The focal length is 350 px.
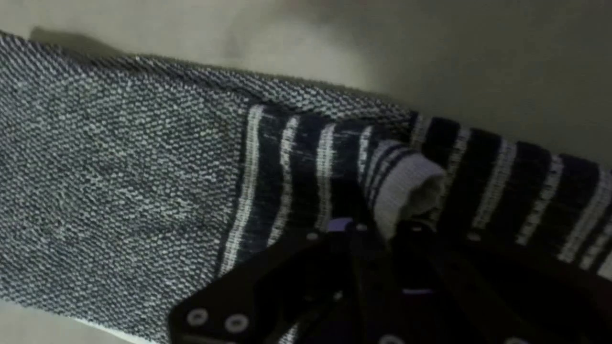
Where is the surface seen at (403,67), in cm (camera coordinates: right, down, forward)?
(5.3, -5.8, 19.0)

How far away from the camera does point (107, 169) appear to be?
0.19 metres

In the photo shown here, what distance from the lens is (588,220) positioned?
154mm

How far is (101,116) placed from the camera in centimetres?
18.5

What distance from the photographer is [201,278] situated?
0.18 meters

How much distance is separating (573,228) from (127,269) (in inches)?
8.46

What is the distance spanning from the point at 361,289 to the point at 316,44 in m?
0.15

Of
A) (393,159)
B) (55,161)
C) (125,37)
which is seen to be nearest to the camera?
(393,159)

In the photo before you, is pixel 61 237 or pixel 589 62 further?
pixel 61 237

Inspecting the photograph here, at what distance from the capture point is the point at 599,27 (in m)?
0.17

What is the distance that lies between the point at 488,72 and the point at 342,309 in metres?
0.15

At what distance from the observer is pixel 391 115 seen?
6.84 inches

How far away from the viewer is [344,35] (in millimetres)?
198

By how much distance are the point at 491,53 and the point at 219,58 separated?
0.15 meters

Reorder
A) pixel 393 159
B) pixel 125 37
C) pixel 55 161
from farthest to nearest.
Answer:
pixel 125 37, pixel 55 161, pixel 393 159

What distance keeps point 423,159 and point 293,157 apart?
59 mm

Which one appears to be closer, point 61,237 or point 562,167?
point 562,167

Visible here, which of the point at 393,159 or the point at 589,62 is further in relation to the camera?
the point at 589,62

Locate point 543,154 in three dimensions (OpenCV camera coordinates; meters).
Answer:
(0.106, -0.009, 0.157)

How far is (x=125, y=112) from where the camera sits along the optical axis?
184mm

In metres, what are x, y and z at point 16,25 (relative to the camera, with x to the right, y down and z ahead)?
(-0.208, -0.107, 0.253)

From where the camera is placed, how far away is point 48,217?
19.1 cm

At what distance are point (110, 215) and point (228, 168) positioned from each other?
0.07 metres
